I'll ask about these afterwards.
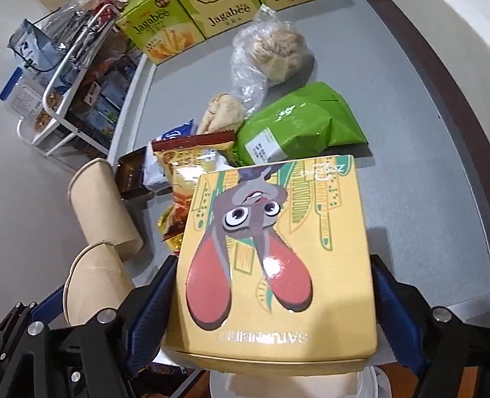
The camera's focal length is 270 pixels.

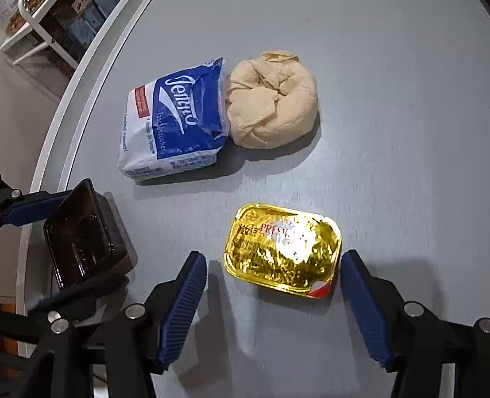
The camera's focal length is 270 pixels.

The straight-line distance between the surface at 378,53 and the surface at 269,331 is 178 millimeters.
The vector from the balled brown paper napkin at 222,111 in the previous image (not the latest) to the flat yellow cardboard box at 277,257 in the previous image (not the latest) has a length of 171 millimeters.
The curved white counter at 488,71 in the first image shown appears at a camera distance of 69 millimeters.
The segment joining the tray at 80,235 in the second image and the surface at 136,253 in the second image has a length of 40 millimeters.
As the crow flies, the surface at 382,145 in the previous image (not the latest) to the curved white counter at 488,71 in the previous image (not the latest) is 124 millimeters.
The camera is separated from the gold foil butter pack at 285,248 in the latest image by 108 millimeters.
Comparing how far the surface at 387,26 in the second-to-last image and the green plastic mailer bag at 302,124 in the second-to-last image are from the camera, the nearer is the green plastic mailer bag at 302,124 in the second-to-last image.
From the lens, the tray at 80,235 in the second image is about 146 millimeters away.
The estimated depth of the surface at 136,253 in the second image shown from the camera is 149 millimeters.
